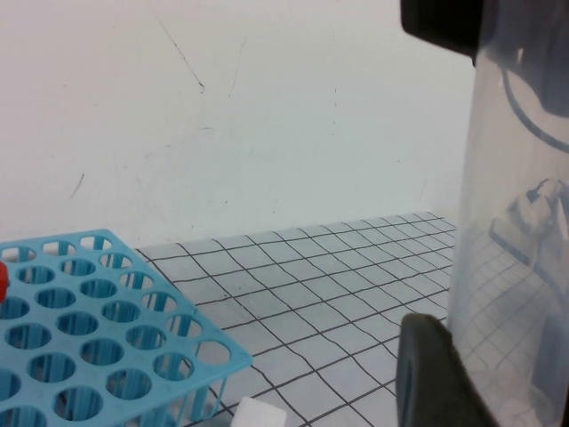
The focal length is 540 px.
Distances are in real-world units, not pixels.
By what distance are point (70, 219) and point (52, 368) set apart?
0.22m

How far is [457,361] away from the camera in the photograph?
9.1 centimetres

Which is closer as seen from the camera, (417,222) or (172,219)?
(172,219)

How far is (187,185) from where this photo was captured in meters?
0.58

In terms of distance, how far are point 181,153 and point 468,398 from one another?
503 mm

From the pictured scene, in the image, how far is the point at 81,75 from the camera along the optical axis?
0.46m

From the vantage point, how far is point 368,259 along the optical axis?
0.73 m

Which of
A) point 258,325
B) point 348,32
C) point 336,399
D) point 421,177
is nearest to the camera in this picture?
point 336,399

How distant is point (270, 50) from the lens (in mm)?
579

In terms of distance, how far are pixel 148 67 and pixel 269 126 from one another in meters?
0.17

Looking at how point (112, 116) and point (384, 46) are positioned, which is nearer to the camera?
point (112, 116)

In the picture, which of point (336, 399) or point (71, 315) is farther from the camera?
point (336, 399)

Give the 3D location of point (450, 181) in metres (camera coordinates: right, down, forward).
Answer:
(0.296, -0.069, 0.982)

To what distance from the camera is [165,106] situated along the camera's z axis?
0.52 metres

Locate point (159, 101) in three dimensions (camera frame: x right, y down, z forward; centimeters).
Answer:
(-12.0, -11.1, 51.4)

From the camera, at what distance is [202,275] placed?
561mm

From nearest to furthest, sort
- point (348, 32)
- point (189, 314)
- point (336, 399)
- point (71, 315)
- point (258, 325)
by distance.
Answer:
point (71, 315), point (189, 314), point (336, 399), point (258, 325), point (348, 32)

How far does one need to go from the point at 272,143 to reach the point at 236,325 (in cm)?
23.7

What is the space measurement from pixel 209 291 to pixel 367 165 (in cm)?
35.2

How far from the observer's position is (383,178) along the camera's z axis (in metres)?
0.83

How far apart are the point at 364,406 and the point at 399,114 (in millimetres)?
471

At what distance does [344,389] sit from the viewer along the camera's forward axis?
0.46m

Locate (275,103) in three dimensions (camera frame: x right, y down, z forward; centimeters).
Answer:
(-1.3, -13.1, 61.5)
